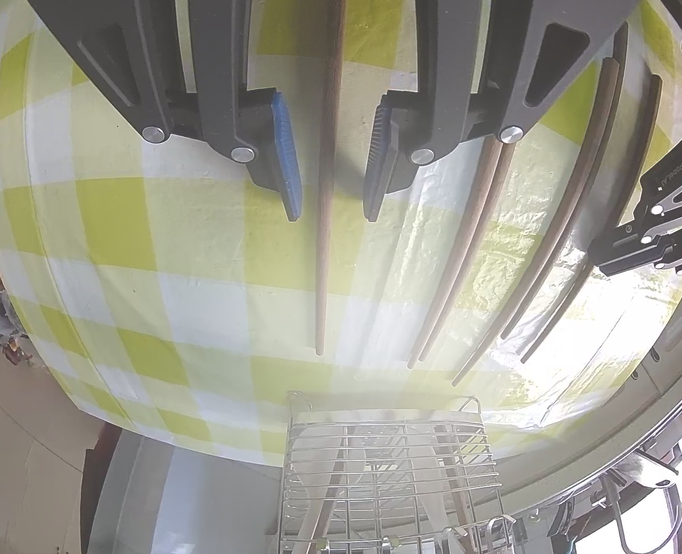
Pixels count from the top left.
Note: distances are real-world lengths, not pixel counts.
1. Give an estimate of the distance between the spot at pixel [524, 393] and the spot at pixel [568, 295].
12.1 centimeters.
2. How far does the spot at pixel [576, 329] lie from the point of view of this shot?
18.7 centimeters.
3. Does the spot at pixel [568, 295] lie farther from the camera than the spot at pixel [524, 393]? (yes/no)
No.
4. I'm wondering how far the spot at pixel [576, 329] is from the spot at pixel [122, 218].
33.5 centimeters.
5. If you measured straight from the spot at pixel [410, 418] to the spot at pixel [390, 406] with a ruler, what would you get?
4.1 centimeters.
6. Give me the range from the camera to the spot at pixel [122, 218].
13.0 centimeters.
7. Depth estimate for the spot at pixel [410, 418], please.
18.7 centimeters.
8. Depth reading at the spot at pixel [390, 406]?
22.6 centimeters.
